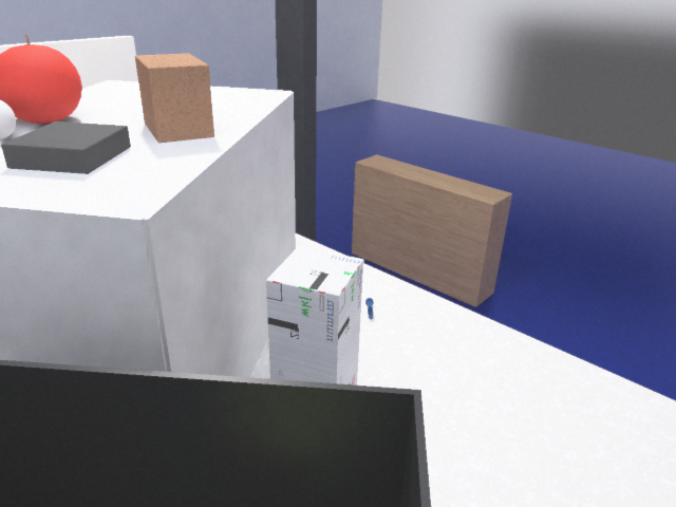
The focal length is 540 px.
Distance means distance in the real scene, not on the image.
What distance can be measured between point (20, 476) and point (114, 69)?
1.01 meters

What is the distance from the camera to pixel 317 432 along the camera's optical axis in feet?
1.18

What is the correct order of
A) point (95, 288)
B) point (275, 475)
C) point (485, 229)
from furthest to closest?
point (485, 229) > point (95, 288) > point (275, 475)

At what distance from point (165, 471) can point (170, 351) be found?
9.0cm

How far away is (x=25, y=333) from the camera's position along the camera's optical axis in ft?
1.44

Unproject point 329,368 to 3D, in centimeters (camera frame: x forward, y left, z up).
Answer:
(51.1, 0.8, -10.8)

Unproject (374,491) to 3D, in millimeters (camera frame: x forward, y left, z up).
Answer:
(382, -26, -167)

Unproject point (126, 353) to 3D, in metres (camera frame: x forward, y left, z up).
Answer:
(0.432, 0.168, -0.079)

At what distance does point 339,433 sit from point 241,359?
0.29 metres

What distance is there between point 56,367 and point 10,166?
200 millimetres

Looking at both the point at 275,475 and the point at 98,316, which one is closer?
the point at 275,475

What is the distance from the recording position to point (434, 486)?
0.54m

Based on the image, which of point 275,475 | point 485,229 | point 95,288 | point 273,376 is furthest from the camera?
point 485,229

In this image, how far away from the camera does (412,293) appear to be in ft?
2.81

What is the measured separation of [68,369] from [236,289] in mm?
245

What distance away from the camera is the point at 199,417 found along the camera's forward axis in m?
0.36

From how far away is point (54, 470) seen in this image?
1.303ft

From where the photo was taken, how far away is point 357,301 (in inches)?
21.11

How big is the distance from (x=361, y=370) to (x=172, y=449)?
0.35 m

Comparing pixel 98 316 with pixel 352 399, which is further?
pixel 98 316

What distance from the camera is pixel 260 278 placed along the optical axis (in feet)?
2.22

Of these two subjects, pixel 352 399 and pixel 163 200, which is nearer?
pixel 352 399

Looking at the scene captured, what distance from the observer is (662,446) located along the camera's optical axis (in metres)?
0.59
